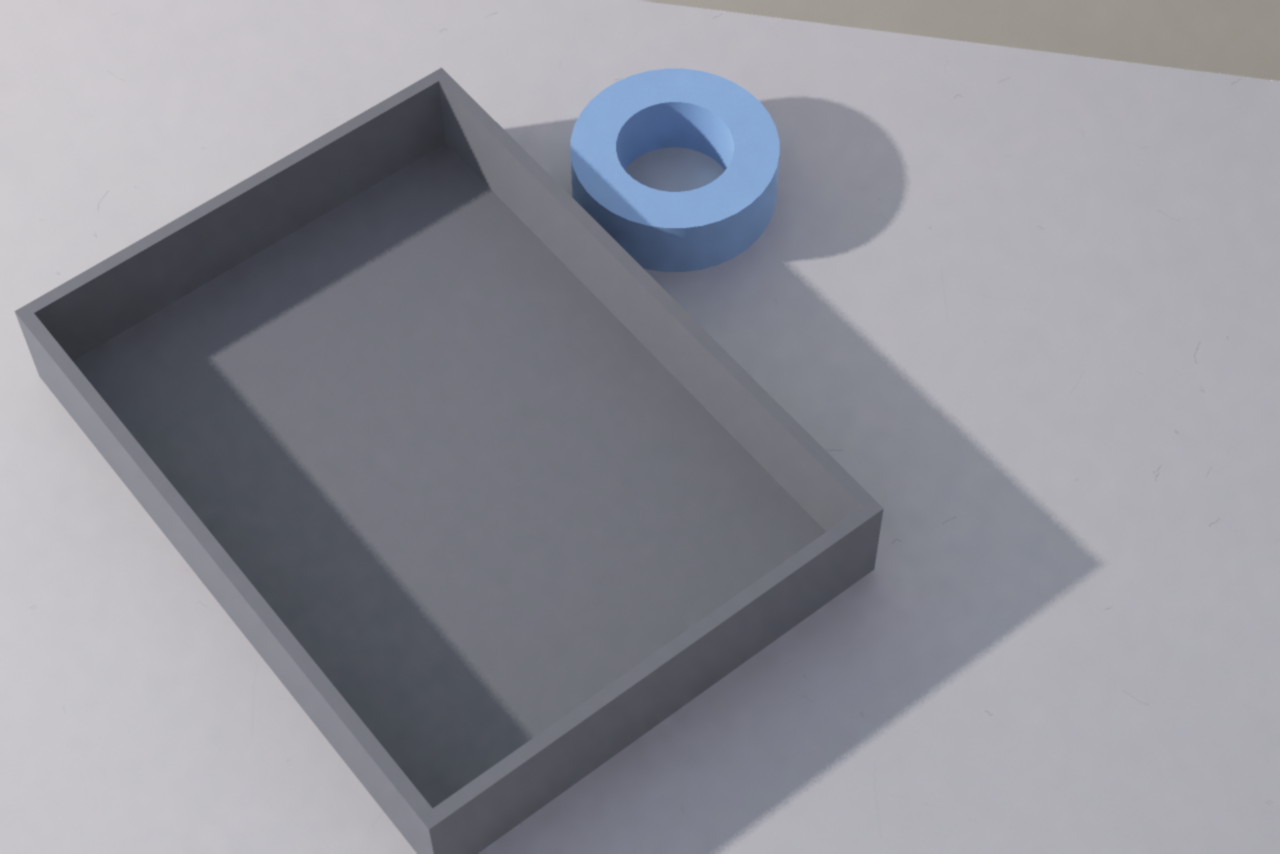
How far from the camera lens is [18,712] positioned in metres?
0.559

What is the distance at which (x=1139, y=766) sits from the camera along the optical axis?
0.550 m

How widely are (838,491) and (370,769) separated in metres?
0.130

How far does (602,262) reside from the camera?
0.607 m

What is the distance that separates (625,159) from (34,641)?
208 millimetres

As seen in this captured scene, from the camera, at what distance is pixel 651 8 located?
0.687m

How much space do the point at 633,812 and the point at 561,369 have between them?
0.413 feet

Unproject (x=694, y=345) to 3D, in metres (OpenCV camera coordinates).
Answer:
(0.014, -0.021, 0.587)

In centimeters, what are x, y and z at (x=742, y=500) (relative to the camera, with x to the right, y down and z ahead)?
(2.6, 1.9, 58.8)

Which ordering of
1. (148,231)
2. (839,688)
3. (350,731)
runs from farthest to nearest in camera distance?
(148,231) > (839,688) > (350,731)

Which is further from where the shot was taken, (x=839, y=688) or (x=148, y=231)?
(x=148, y=231)

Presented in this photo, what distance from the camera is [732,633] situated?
0.548 m

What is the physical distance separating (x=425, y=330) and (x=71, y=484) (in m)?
0.100

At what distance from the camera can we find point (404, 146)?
0.643 meters

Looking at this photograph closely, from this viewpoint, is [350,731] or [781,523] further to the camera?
[781,523]

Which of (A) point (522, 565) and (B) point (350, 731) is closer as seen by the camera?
(B) point (350, 731)

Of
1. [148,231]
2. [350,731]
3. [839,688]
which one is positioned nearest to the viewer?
[350,731]

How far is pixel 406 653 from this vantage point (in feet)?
1.851

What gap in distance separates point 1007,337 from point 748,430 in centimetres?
8.1

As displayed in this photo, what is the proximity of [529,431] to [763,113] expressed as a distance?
11.4cm

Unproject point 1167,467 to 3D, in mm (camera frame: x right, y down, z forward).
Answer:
(135, 10, 596)

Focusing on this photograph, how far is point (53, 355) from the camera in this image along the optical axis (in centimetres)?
58.3

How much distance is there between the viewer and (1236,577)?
0.578 metres
